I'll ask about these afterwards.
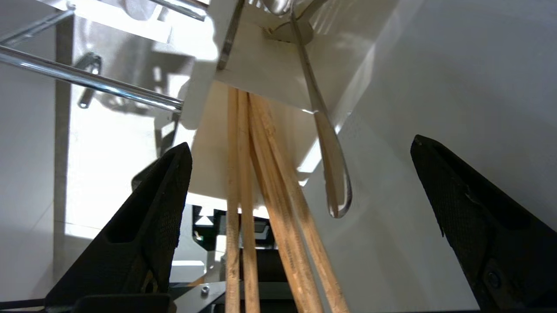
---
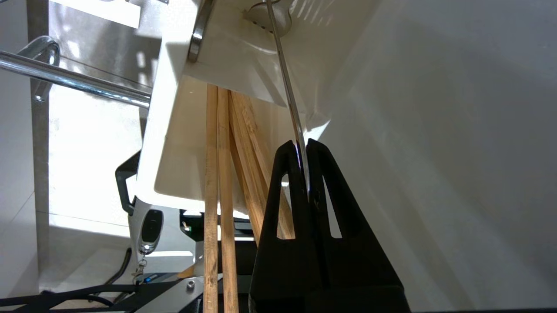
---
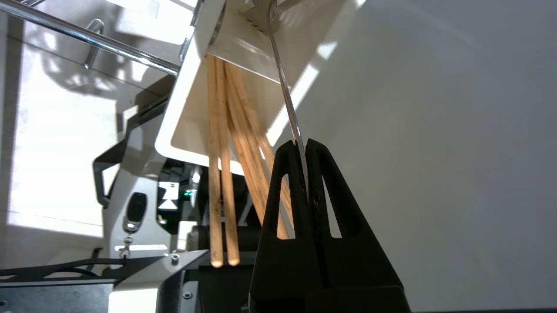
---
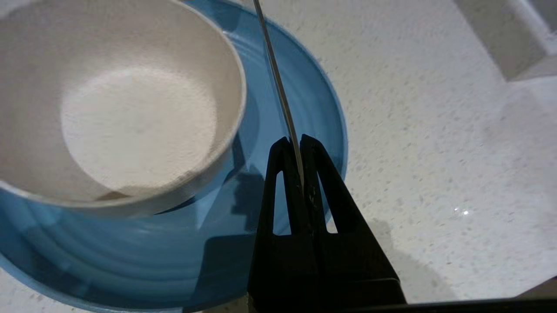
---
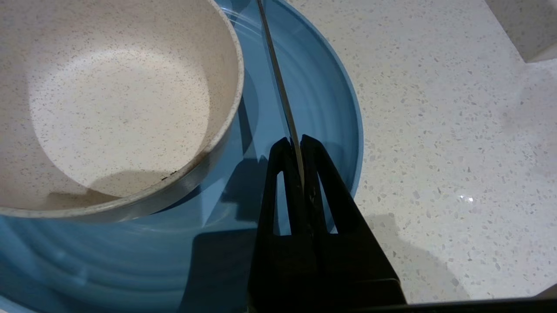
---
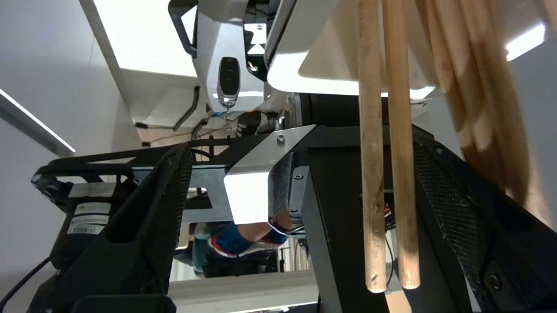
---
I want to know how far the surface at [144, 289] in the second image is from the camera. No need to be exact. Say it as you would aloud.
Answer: Thirty-three centimetres.
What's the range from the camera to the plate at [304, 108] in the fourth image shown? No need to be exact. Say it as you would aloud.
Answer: Twenty centimetres.
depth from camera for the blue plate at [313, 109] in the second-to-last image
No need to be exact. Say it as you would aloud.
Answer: Eighteen centimetres.
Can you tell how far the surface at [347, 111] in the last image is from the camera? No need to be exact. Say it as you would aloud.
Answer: Thirty-seven centimetres.
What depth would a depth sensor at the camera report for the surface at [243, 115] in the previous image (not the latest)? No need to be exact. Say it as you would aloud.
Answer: Eighteen centimetres.
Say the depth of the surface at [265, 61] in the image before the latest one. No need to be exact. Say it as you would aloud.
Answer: Nineteen centimetres.
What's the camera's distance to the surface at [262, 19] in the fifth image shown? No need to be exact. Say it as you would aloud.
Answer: Nineteen centimetres.
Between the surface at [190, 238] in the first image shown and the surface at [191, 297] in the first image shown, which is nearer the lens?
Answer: The surface at [191, 297] in the first image shown.
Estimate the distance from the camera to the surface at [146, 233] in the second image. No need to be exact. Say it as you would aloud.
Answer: Thirty-eight centimetres.
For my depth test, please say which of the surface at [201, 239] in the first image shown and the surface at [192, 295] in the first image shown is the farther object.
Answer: The surface at [201, 239] in the first image shown.
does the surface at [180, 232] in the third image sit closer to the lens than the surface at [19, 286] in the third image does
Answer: No.
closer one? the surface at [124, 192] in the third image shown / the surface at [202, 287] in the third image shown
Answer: The surface at [202, 287] in the third image shown.
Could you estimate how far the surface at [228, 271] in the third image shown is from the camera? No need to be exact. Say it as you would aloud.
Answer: Thirty-seven centimetres.
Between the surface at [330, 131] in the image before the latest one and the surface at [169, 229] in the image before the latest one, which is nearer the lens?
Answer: The surface at [169, 229] in the image before the latest one.
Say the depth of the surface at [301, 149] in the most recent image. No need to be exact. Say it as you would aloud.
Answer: Thirty-three centimetres.
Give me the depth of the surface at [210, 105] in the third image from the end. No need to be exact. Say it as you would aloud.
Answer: Nineteen centimetres.
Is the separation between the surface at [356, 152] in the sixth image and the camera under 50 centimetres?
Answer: Yes.
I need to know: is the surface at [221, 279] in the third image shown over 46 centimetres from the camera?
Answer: No.
